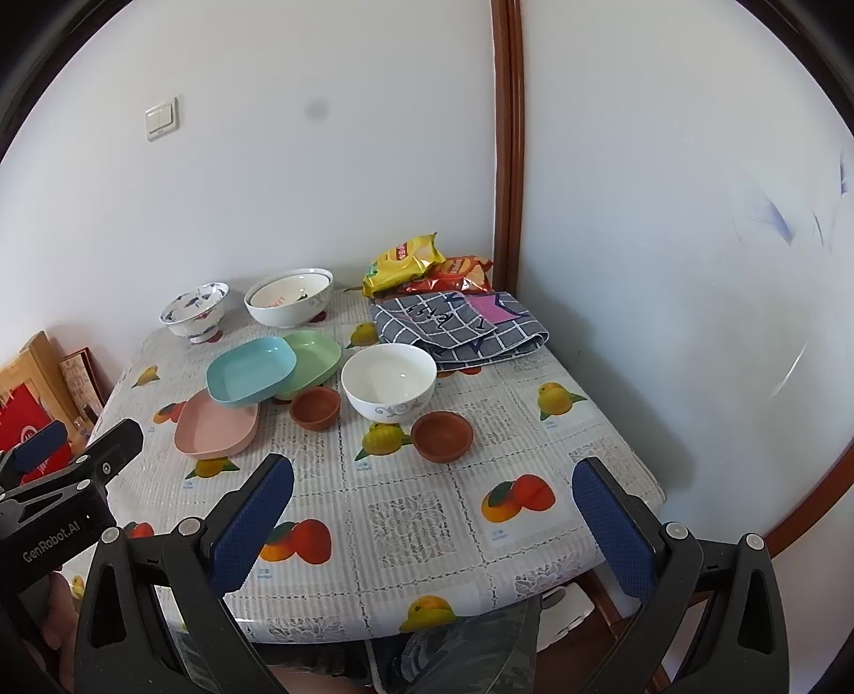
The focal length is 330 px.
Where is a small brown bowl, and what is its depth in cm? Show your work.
Position in the image: (440, 437)
Edge pixels: (422, 415), (461, 455)
Span in pixels = sqrt((461 - 422)^2 + (455 - 415)^2) = 56 px
Actual span ≈ 6.8 cm
Distance = focal length * actual span / span in pixels = 330 * 6.8 / 56 = 40.1 cm
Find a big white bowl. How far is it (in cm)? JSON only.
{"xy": [191, 319], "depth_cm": 52.1}
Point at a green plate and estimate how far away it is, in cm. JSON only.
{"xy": [318, 355], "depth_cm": 54.4}
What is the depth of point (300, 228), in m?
0.67
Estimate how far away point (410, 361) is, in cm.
45.9
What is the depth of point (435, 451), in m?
0.36
